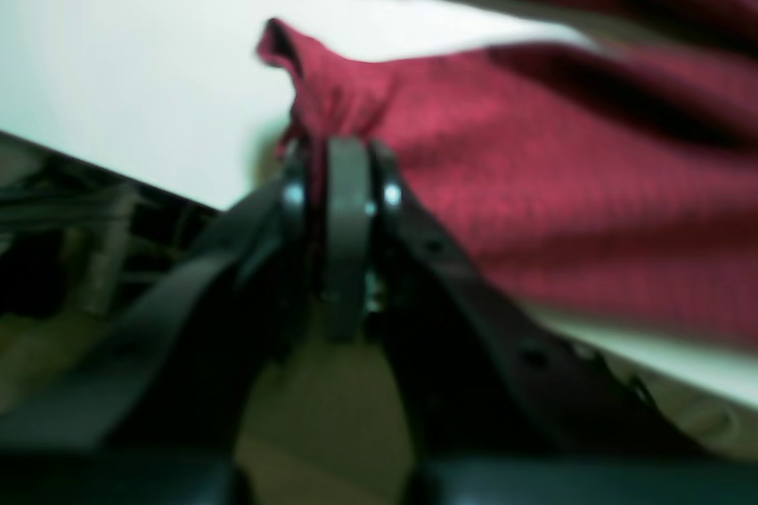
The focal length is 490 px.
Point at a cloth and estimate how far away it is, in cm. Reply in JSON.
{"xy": [653, 183], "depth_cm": 12.8}
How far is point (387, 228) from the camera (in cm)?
9.6
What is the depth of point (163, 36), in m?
0.167
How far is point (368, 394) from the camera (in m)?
0.895
